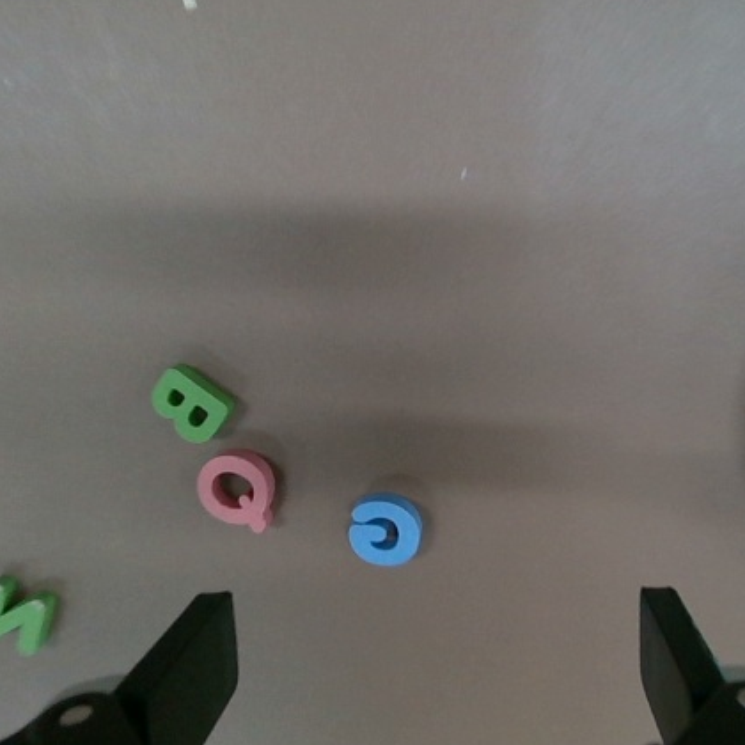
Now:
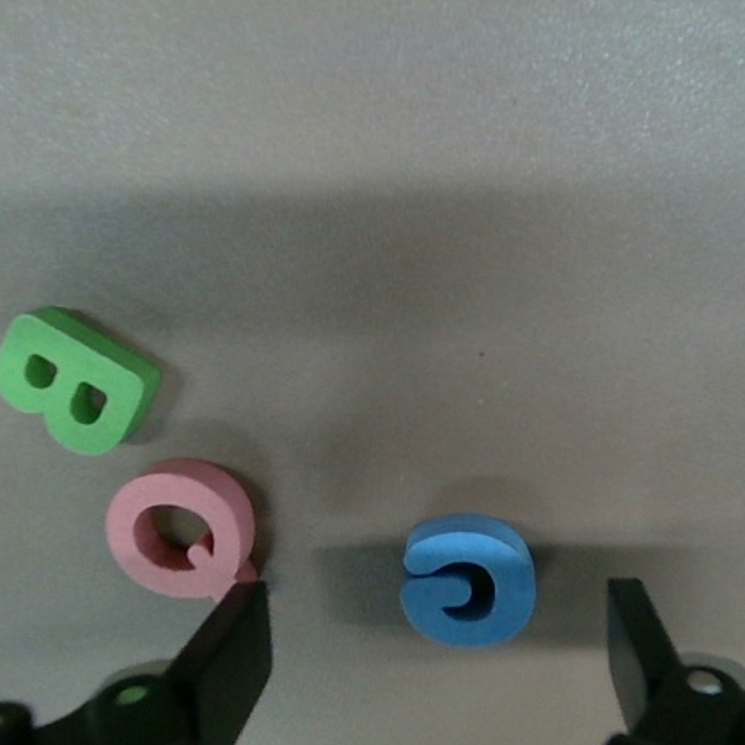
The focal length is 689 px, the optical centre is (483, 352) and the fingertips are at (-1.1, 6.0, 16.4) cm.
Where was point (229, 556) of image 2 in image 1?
[261, 503]
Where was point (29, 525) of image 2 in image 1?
[155, 476]
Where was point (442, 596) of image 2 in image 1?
[370, 535]
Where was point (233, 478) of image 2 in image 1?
[267, 462]
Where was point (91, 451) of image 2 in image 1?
[195, 440]
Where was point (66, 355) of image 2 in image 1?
[190, 391]
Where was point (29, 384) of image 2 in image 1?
[169, 403]
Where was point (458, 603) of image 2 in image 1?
[378, 540]
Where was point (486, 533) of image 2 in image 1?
[396, 503]
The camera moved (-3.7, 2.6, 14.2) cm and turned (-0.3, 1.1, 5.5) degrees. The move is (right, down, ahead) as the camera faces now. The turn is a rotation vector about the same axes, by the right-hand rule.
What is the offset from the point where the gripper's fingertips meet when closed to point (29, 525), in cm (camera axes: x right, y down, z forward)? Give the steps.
Same point in image 1: (155, 476)
Lens distortion: small
Corrected for the turn = (155, 476) rotated by (0.3, -1.1, -5.5) degrees = (152, 505)
Disparity in x = 152 - 29 = 123 px
Pixels from centre = 152 - 483 = -331 px
Depth = (focal length · move right - pixels from centre · move ahead) / disparity = (689 · (-3.7) - (-331) · 14.2) / 123 = (-2549.3 - (-4700.2)) / 123 = 2150.9 / 123 = 17.5 cm
Right of the camera ≈ -11.7 cm
Down from the camera ≈ 4.5 cm
From the fingertips = (right, down, depth) - fingertips = (-11.7, 4.5, 17.5) - (-1.1, 6.0, 16.4) = (-10.6, -1.5, 1.1) cm
Would closing now pinch that exact spot? no
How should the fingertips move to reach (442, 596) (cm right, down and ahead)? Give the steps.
Same point in image 1: (370, 535)
Lens distortion: small
Corrected for the turn = (370, 535) rotated by (0.3, -1.1, -5.5) degrees = (375, 542)
Disparity in x = 375 - 442 = -67 px
Pixels from centre = 375 - 483 = -108 px
Depth = (focal length · move right - pixels from centre · move ahead) / disparity = (689 · (-3.7) - (-108) · 14.2) / (-67) = (-2549.3 - (-1533.6)) / (-67) = -1015.7 / (-67) = 15.2 cm
Right of the camera = (x - centre x) · depth / focal length = (442 - 483) · 15.2 / 689 = -0.9 cm
Down from the camera = (y - centre y) · depth / focal length = (596 - 352) · 15.2 / 689 = 5.4 cm
From the fingertips = (right, down, depth) - fingertips = (-0.9, 5.4, 15.2) - (-1.1, 6.0, 16.4) = (0.2, -0.6, -1.2) cm
Would closing now pinch that exact spot? yes
